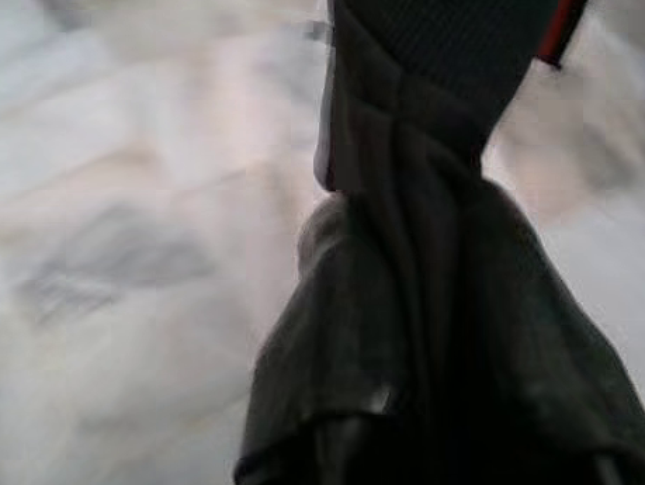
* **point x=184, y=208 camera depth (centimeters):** 88.0
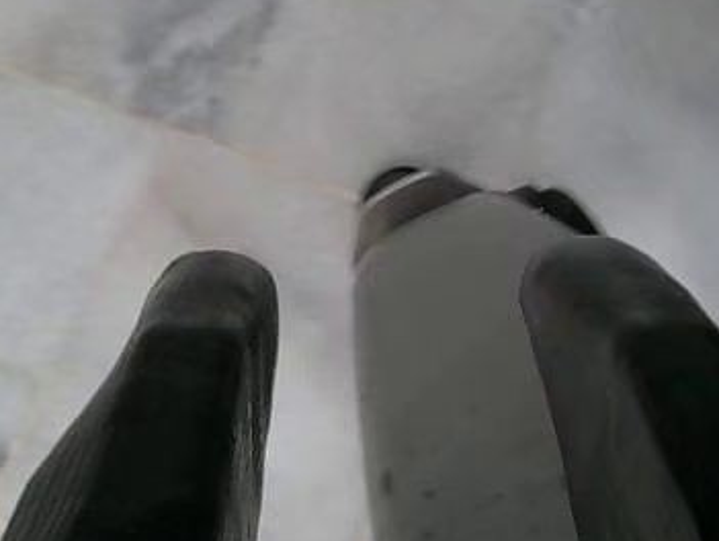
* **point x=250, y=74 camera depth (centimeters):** 61.3
